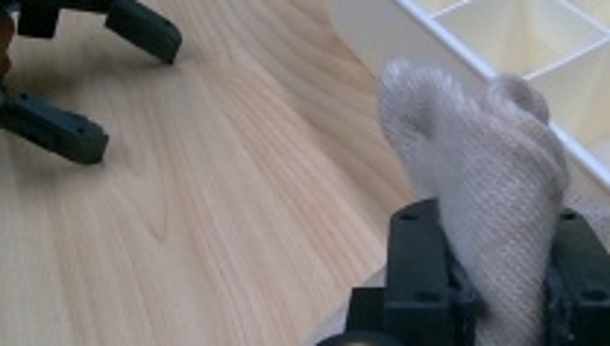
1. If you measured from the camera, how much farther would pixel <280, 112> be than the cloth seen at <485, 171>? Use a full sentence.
The additional distance from the camera to pixel <280, 112>, beyond the cloth seen at <485, 171>, is 236 millimeters.
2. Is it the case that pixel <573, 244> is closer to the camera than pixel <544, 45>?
yes
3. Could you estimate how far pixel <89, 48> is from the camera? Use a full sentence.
Measured from the camera, pixel <89, 48> is 424 millimeters away.
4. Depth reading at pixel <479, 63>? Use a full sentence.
The distance from the camera to pixel <479, 63> is 174 millimeters.
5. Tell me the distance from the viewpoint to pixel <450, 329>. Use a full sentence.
Relative to the camera, pixel <450, 329> sits at a depth of 74 millimeters.
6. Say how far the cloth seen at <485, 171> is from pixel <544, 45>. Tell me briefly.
Straight-line distance, the cloth seen at <485, 171> to pixel <544, 45>: 196 millimeters.
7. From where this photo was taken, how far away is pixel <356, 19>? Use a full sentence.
The camera is separated from pixel <356, 19> by 285 millimeters.
